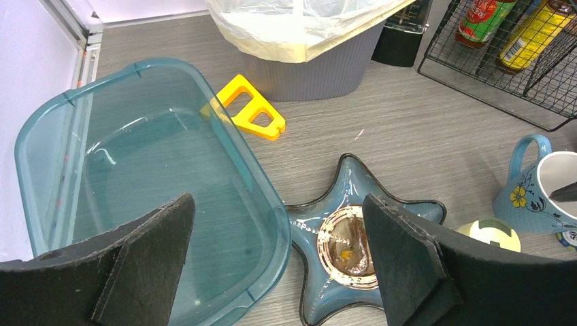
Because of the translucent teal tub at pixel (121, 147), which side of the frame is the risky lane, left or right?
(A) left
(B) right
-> A
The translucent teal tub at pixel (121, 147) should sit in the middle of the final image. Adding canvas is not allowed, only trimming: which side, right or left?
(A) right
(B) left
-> A
